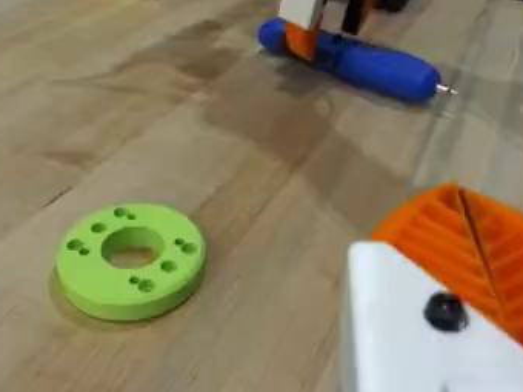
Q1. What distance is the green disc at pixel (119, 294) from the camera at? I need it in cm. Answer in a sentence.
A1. From where the picture was taken, the green disc at pixel (119, 294) is about 32.2 cm away.

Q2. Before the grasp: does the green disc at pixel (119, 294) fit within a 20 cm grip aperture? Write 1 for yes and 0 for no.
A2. 1

